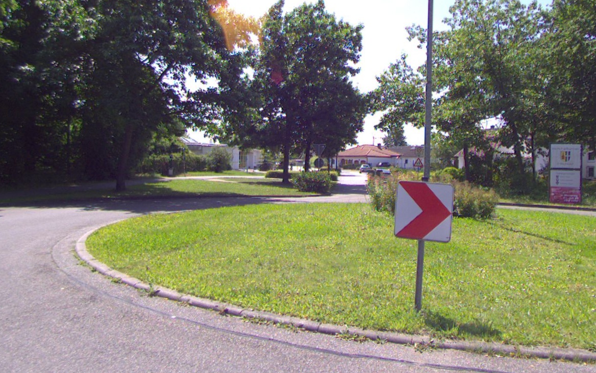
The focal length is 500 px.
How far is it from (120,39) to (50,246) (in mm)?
10976

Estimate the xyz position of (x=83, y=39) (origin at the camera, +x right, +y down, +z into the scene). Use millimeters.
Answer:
(-8771, -5791, 20210)

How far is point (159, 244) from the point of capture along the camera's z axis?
7458 millimetres

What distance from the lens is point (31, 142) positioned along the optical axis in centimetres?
2422

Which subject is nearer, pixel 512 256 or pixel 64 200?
pixel 512 256

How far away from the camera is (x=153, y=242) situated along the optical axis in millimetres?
7411

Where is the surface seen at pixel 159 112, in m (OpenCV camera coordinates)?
(-5.71, -2.91, 20.50)

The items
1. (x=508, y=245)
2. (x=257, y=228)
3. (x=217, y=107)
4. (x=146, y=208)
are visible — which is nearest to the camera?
(x=508, y=245)

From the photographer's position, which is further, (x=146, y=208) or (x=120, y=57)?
(x=120, y=57)

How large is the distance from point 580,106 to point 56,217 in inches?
1007

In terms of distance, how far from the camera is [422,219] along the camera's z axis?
4.64 meters

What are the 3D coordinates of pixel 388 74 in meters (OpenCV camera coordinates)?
(6.01, -7.12, 33.02)

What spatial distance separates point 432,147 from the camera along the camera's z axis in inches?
2396

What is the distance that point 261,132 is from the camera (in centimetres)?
3486

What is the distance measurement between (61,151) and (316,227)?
23482 millimetres

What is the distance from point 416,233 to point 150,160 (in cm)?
4286

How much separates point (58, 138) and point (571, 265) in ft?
108

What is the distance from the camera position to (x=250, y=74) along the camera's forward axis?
3616 centimetres

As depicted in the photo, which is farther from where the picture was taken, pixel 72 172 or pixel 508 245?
pixel 72 172

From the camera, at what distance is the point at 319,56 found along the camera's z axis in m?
34.5

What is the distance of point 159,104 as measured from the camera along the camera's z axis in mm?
19513

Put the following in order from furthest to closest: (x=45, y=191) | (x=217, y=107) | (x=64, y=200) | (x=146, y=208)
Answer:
(x=217, y=107) > (x=45, y=191) > (x=64, y=200) > (x=146, y=208)

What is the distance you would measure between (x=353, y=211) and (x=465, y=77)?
95.6 feet
